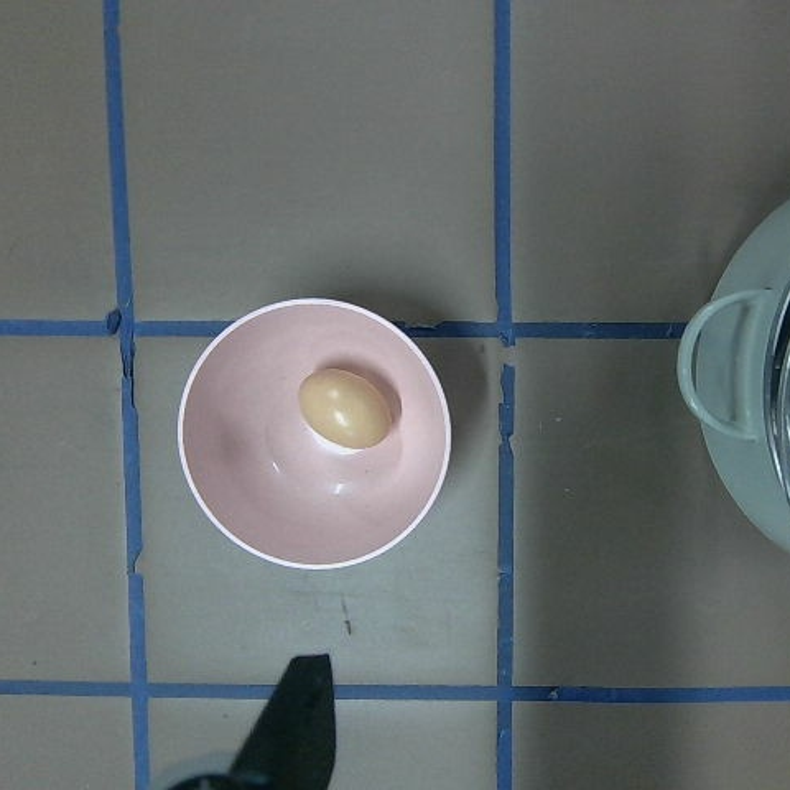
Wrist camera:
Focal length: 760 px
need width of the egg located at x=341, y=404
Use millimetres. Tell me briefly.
In reality, the egg located at x=341, y=404 is 41 mm wide.

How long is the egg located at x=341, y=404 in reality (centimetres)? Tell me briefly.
The estimated length of the egg located at x=341, y=404 is 5.8 cm.

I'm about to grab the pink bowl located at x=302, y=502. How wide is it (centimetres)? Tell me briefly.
For the pink bowl located at x=302, y=502, the width is 14.7 cm.

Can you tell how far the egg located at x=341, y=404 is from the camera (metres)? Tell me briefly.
The egg located at x=341, y=404 has a depth from the camera of 0.445 m.

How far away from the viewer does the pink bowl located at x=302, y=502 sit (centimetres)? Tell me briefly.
The pink bowl located at x=302, y=502 lies at roughly 46.8 cm from the camera.

